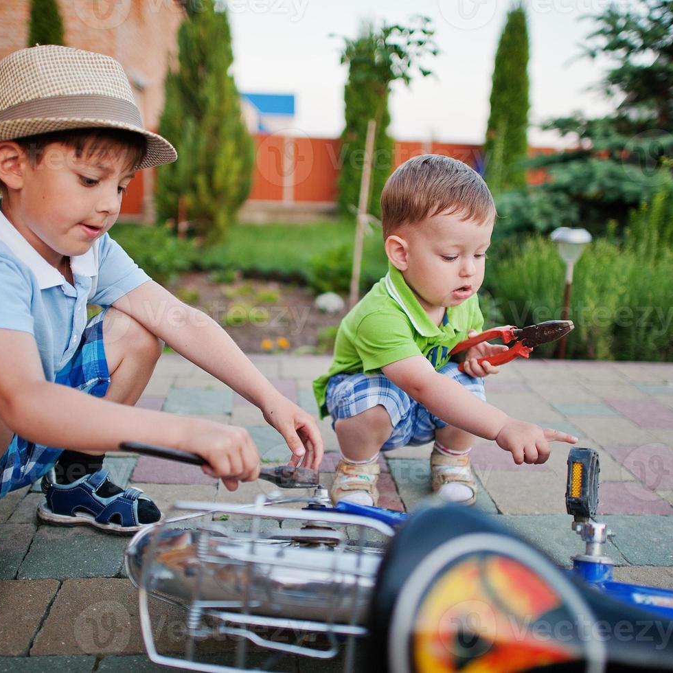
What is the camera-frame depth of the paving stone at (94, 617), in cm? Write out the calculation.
Edges: (30, 650), (144, 650)
Physical size across the view ≈ 24.8 cm
Size in the image = 144 − 30 = 114 px
Focal length ≈ 660 px
Distance = focal length × physical size / size in the image = 660 × 24.8 / 114 = 143.6 cm
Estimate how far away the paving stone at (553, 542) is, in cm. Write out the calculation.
Edges: (496, 516), (625, 561)
Physical size across the view ≈ 40.0 cm
Size in the image = √((625 − 496)² + (561 − 516)²) = 137 px
Distance = focal length × physical size / size in the image = 660 × 40.0 / 137 = 192.7 cm
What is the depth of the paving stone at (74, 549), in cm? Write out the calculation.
Edges: (28, 552), (123, 554)
Physical size across the view ≈ 24.5 cm
Size in the image = √((123 − 28)² + (554 − 552)²) = 95 px
Distance = focal length × physical size / size in the image = 660 × 24.5 / 95 = 170.2 cm
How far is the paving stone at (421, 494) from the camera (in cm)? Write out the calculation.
Edges: (386, 460), (498, 512)
Physical size across the view ≈ 41.8 cm
Size in the image = √((498 − 386)² + (512 − 460)²) = 123 px
Distance = focal length × physical size / size in the image = 660 × 41.8 / 123 = 224.3 cm
